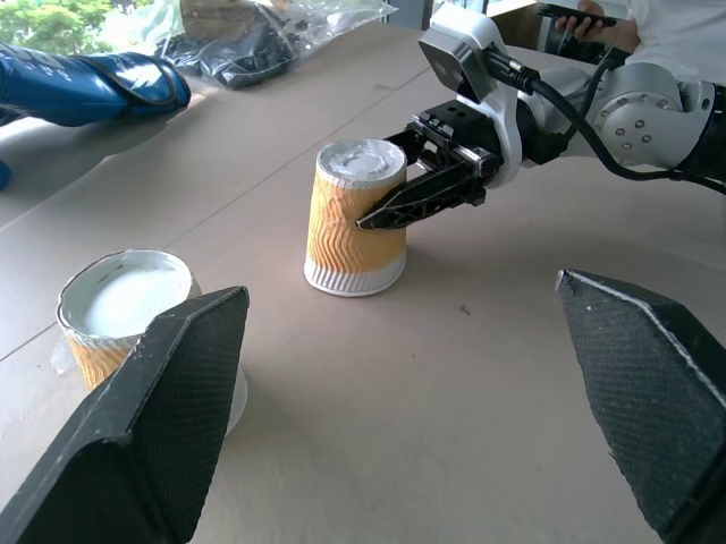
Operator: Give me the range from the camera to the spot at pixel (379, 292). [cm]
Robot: It's about 30.7 cm away.
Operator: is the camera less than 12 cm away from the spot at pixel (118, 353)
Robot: No
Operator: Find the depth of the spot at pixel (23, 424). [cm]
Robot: The spot at pixel (23, 424) sits about 23.2 cm away.
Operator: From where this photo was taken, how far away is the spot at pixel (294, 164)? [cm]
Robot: That's 44.1 cm.
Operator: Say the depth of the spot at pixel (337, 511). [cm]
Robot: Looks like 20.2 cm.
